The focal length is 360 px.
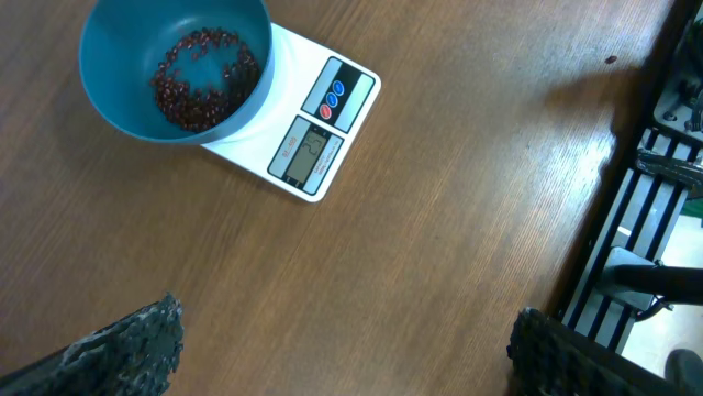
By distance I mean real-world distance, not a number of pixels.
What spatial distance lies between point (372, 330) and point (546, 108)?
11.77 inches

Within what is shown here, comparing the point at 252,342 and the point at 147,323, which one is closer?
the point at 147,323

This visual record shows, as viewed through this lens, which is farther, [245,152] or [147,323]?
[245,152]

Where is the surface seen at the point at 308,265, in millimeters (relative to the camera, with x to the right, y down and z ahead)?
(-46, 69, 369)

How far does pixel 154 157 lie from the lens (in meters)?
0.393

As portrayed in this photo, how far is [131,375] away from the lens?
0.250ft

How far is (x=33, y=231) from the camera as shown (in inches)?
15.24

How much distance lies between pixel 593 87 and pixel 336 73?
0.918 ft

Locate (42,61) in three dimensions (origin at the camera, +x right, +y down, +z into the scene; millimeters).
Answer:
(-366, -162, 417)

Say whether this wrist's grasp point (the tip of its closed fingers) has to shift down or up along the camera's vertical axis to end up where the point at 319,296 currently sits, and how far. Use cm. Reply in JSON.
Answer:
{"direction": "down", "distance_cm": 6.6}

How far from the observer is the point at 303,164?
0.365m

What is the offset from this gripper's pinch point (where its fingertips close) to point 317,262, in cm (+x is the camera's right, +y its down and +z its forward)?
(-3.5, 3.2, 27.4)

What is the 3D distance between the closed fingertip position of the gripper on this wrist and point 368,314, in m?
0.278

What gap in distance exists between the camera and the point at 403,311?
1.178 feet

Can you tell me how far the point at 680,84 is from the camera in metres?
0.354

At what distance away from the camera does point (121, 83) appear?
334 mm

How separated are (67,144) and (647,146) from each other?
0.623 m

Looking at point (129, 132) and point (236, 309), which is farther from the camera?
point (236, 309)

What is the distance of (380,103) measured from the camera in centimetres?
39.1

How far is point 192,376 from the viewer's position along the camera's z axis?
1.174ft

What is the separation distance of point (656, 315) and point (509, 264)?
14.9cm

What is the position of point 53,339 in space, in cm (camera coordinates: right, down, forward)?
(-31.3, 14.7, 36.9)

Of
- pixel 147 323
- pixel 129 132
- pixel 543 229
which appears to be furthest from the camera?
pixel 543 229

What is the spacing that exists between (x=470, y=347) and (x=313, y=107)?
289 mm

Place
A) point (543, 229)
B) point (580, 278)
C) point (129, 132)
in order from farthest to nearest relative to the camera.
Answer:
point (543, 229), point (580, 278), point (129, 132)

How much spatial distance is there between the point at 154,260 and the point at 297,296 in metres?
0.158

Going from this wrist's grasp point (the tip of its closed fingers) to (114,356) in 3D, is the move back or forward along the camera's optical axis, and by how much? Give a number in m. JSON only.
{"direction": "back", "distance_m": 0.026}
